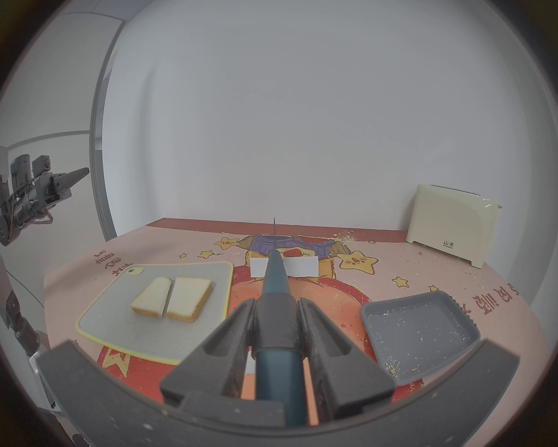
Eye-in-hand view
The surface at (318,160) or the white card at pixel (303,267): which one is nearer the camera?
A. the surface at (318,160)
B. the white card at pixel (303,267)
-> B. the white card at pixel (303,267)
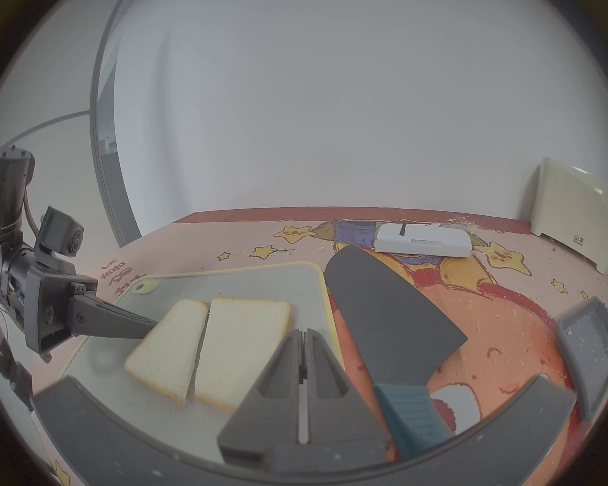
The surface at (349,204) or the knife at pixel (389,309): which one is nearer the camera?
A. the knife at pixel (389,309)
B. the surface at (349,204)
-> A. the knife at pixel (389,309)
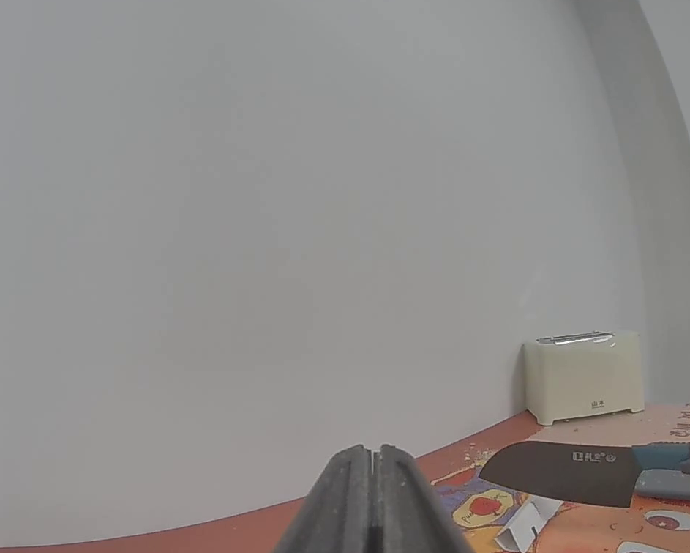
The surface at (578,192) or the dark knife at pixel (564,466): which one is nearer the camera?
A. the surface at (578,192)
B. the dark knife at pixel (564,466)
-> B. the dark knife at pixel (564,466)
